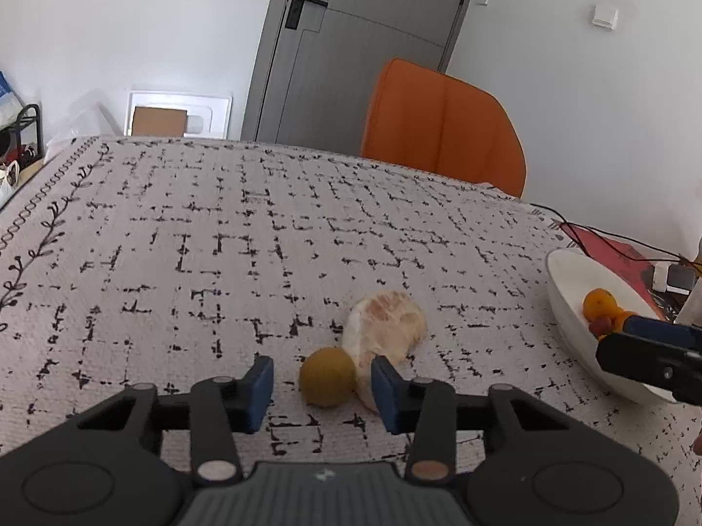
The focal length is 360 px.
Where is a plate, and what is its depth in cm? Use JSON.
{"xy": [573, 275], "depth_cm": 31.7}
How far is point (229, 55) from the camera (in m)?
1.309
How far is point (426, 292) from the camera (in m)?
0.262
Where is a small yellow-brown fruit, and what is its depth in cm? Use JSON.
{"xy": [329, 369], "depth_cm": 15.9}
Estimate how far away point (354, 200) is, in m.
0.351
